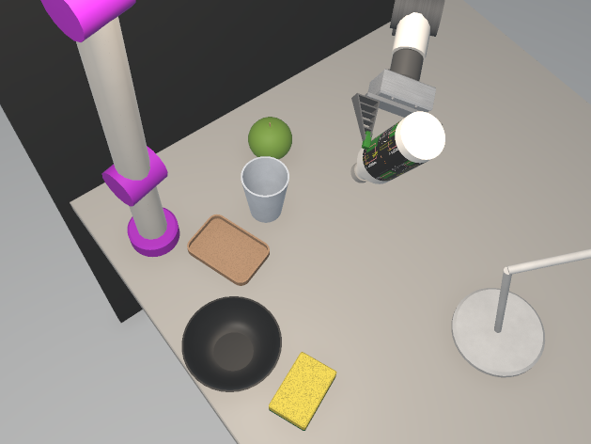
Checking the bottle located at [400, 149] against the bowl located at [231, 343], the farther from the camera turns out to be the bowl.
The cup located at [265, 182] lies at roughly 48.2 inches from the camera.
Of point [148, 155] and the tray located at [228, 249], the one in front from the camera's view is point [148, 155].
